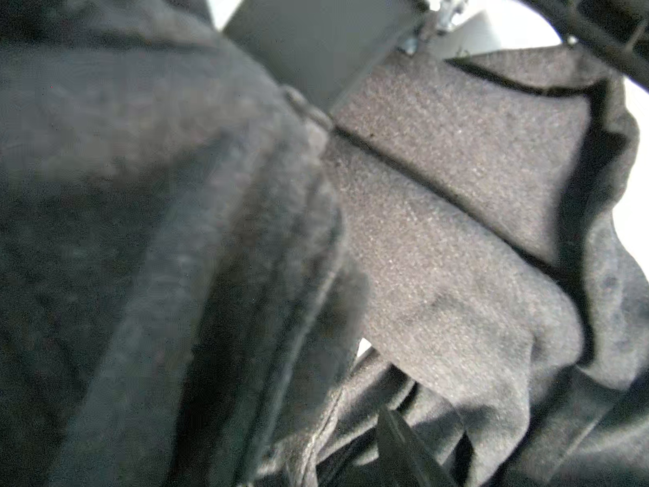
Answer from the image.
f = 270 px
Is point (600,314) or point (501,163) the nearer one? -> point (501,163)
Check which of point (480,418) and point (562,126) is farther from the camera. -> point (480,418)
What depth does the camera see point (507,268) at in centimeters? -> 11.0 centimeters
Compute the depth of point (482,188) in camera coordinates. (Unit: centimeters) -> 10.7 centimeters
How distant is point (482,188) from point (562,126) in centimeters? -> 4.0 centimeters
